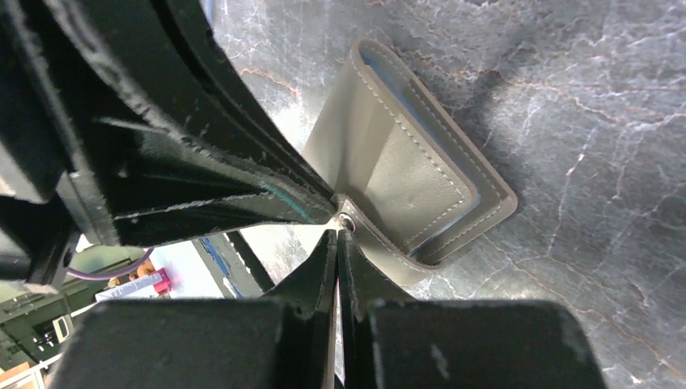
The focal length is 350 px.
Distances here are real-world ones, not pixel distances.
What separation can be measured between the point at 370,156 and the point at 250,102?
4.8 centimetres

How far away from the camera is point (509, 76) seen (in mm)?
103

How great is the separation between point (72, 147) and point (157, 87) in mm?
24

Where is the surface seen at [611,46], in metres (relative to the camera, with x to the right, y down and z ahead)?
(0.065, -0.036, 0.083)

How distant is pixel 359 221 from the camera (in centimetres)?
14.0

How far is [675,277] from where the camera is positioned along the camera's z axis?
3.48 inches

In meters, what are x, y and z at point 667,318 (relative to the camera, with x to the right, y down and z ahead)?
(0.087, 0.033, 0.092)

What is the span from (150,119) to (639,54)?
110 mm

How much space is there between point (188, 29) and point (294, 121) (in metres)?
0.112

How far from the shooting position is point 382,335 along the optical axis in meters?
0.032

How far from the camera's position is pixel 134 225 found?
11.9cm

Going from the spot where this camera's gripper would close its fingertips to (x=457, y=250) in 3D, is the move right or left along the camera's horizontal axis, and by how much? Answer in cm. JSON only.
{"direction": "right", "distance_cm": 4.4}

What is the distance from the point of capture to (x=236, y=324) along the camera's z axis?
32 mm

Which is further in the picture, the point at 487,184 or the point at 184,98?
the point at 487,184

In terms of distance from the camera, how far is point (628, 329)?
10.1 centimetres

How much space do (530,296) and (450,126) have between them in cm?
6.5

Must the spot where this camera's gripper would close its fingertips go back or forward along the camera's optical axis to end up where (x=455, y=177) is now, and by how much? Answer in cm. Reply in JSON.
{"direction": "back", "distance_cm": 3.8}

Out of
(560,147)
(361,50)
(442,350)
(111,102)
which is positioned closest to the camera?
(442,350)

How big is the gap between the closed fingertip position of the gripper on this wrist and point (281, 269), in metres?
0.142

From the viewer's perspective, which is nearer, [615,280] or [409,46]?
[615,280]

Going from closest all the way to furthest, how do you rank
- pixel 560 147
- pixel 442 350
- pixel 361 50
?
1. pixel 442 350
2. pixel 560 147
3. pixel 361 50

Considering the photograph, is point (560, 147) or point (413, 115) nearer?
point (560, 147)

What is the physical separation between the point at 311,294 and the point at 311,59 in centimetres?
12.5

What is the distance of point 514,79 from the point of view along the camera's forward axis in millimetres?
102

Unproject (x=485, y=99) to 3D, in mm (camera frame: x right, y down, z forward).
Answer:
(46, -31, 110)

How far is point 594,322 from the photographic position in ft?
0.351

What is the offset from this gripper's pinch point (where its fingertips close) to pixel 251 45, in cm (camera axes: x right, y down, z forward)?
(-5.2, -10.5, 5.6)
